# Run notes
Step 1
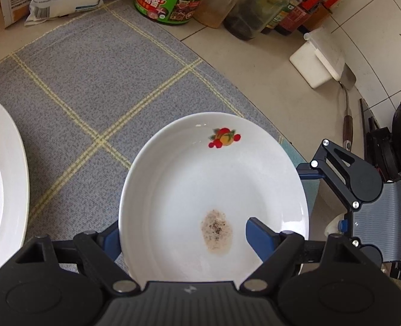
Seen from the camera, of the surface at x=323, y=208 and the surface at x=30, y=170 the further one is the surface at x=323, y=208.
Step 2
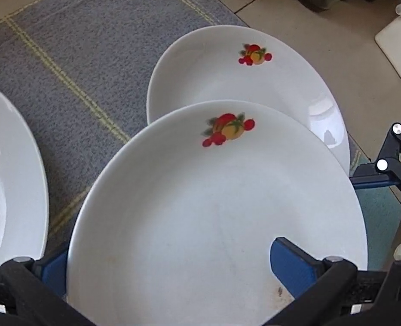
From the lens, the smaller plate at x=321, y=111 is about 27.7 cm away.
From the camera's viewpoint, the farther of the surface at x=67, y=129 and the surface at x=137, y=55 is the surface at x=137, y=55.
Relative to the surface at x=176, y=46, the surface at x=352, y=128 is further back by 10.1 cm.
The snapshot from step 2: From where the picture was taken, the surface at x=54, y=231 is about 18.8 cm away.
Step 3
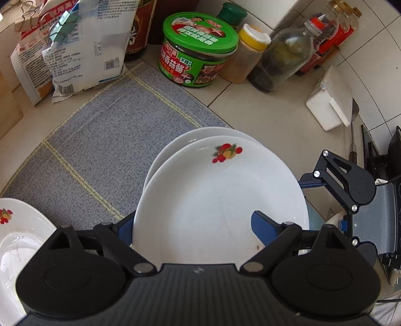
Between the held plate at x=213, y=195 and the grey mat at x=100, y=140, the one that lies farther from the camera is the grey mat.
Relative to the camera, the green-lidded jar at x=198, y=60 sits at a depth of 20.4 cm.
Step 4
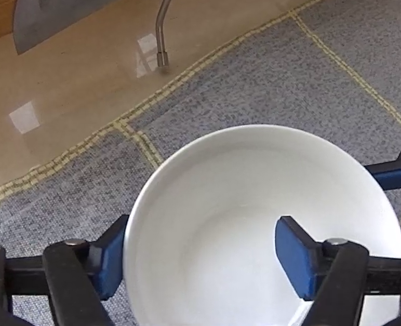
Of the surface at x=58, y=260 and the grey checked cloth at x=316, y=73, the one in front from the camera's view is the surface at x=58, y=260.
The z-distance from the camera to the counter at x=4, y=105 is 21.6 cm.
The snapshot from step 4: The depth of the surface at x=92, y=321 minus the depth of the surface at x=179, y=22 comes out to -19.0 cm.
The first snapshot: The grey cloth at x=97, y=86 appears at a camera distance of 20.0 cm.
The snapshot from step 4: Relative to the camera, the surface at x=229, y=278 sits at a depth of 16.2 cm.
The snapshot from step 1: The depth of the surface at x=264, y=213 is 20.1 cm.
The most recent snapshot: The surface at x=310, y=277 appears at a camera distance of 10.4 cm.
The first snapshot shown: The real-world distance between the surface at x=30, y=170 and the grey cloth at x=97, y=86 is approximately 10.6 cm.
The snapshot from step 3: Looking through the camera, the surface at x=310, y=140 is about 32.7 cm away.
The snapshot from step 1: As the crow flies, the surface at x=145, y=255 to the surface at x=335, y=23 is 83.3 cm.
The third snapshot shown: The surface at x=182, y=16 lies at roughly 19.7 cm from the camera.
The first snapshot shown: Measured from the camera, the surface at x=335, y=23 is 53.8 cm away.
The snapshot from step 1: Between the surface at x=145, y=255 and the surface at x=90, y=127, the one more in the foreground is the surface at x=145, y=255.
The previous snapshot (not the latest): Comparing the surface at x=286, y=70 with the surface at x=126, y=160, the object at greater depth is the surface at x=286, y=70.
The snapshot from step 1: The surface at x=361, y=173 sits 18.8 cm from the camera.
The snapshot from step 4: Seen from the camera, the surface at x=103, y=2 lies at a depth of 19.1 cm.
